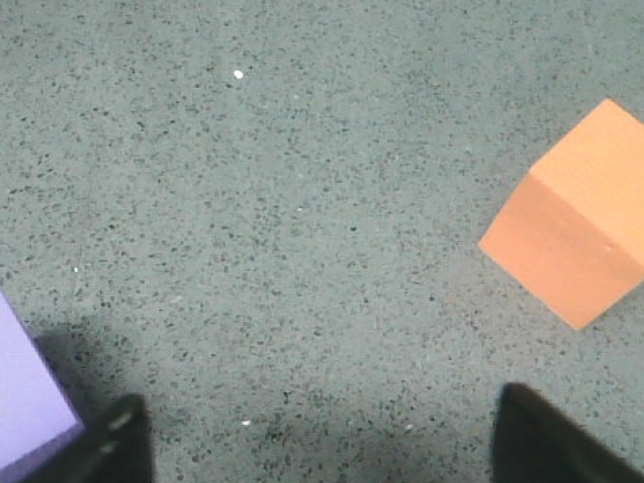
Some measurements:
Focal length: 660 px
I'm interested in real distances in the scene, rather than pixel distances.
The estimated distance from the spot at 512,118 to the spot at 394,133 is 7 cm.
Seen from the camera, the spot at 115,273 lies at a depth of 28 cm.
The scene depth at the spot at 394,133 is 34 cm.
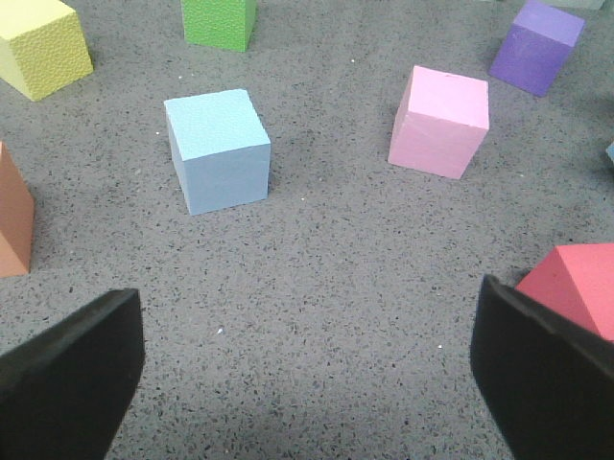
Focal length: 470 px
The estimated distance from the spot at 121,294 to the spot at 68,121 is 35 cm.
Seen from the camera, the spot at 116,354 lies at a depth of 9 cm.
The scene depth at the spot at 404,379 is 29 cm.
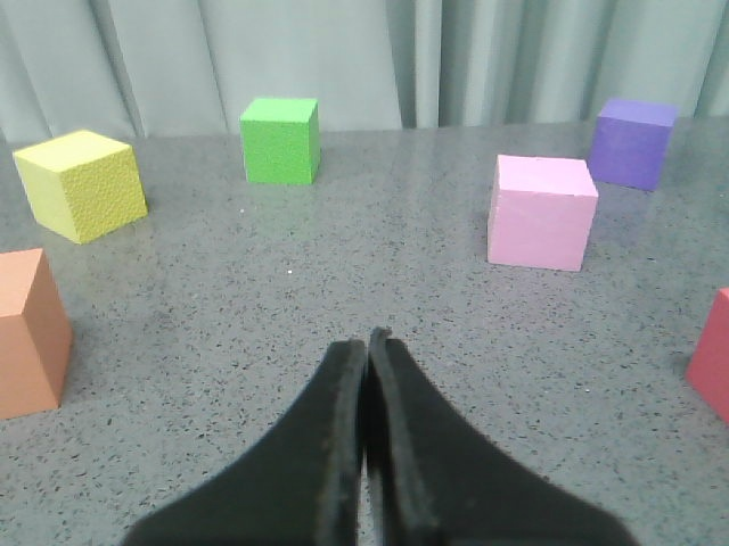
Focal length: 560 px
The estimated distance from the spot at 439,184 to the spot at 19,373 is 35 cm.
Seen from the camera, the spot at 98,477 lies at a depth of 25 cm.
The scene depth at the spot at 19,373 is 27 cm.
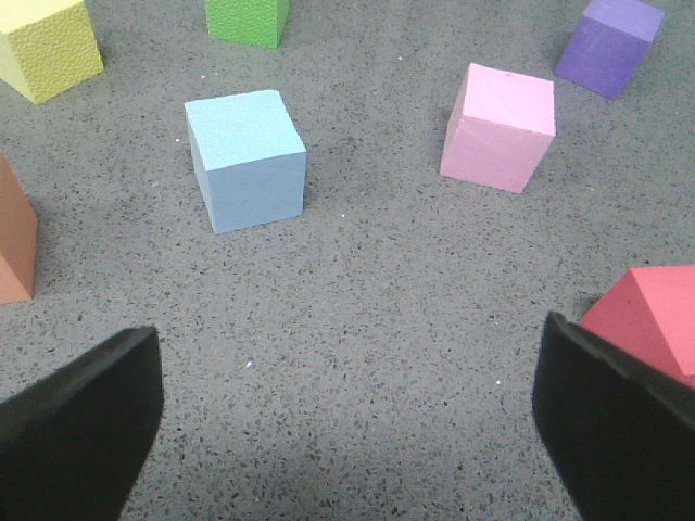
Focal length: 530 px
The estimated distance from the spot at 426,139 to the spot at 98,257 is 25 cm.
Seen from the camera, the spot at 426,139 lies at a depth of 42 cm.
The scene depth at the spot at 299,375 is 29 cm.
